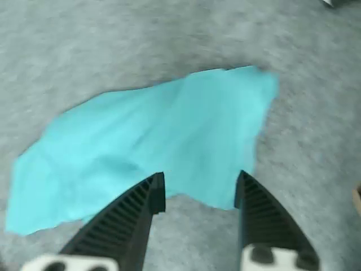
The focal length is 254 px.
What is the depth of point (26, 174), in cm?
30.3
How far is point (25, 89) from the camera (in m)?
0.32
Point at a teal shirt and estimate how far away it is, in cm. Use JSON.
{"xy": [153, 142], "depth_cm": 27.8}
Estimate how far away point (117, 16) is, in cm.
30.2
